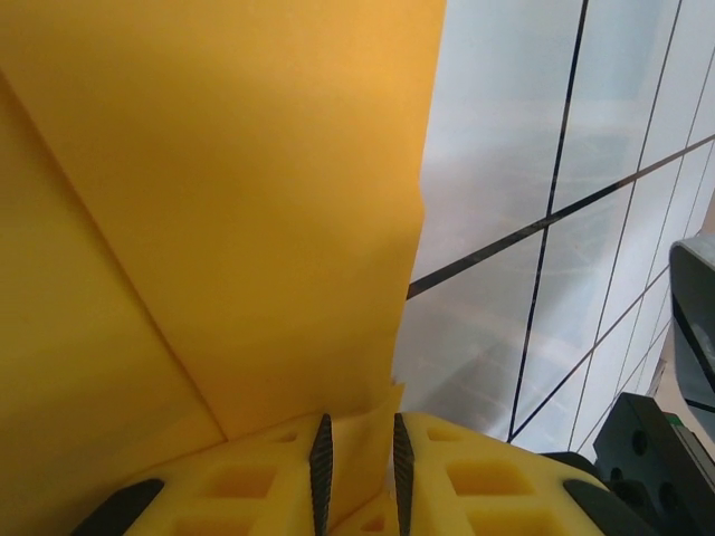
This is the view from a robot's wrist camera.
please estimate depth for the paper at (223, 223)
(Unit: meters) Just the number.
0.063
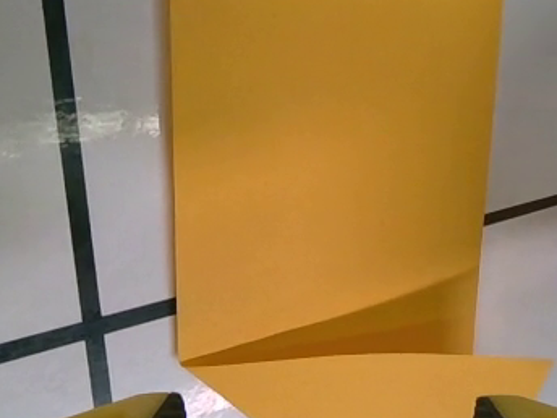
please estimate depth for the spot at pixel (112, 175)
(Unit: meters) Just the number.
0.132
